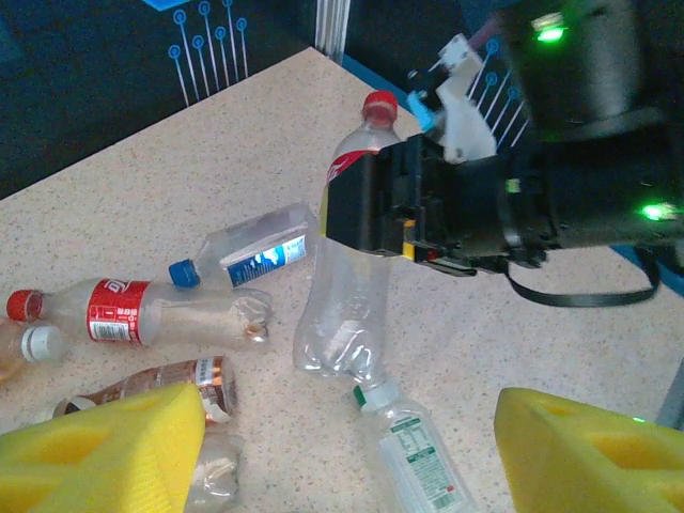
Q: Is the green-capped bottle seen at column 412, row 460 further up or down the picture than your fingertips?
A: down
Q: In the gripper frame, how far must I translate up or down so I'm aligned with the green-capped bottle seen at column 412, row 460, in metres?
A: 0.223 metres down
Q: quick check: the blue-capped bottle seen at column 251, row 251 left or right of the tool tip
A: left
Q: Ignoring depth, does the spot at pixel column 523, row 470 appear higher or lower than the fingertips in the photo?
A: lower
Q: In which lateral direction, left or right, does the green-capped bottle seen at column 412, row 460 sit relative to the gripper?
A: right
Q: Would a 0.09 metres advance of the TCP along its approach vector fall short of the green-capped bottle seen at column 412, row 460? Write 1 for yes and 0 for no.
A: 1
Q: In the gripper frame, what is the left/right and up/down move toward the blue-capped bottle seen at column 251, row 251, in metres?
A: 0.100 metres left and 0.119 metres down
